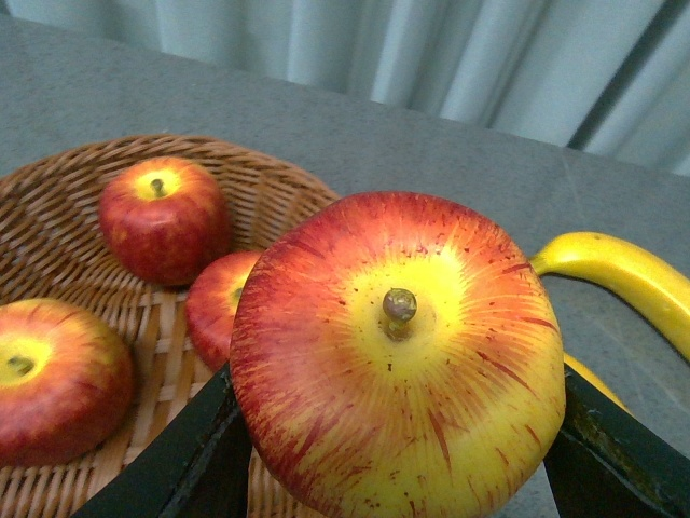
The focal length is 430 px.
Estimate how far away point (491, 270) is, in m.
0.080
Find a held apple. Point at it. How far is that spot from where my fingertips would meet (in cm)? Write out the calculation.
Where the fingertips would meet: pixel (382, 356), depth: about 10.2 cm
Held apple: pixel (399, 355), depth: about 7.3 cm
Ahead = object depth - fingertip depth = 7.3 - 10.2 = -2.9 cm
Right of the fingertips: about 0.0 cm
Down from the fingertips: about -0.6 cm
Distance = sqrt(ahead^2 + right^2 + down^2) = sqrt((-2.9)^2 + 0.0^2 + (-0.6)^2) = 3.0 cm
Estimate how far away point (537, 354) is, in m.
0.073
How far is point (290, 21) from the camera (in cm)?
45.4
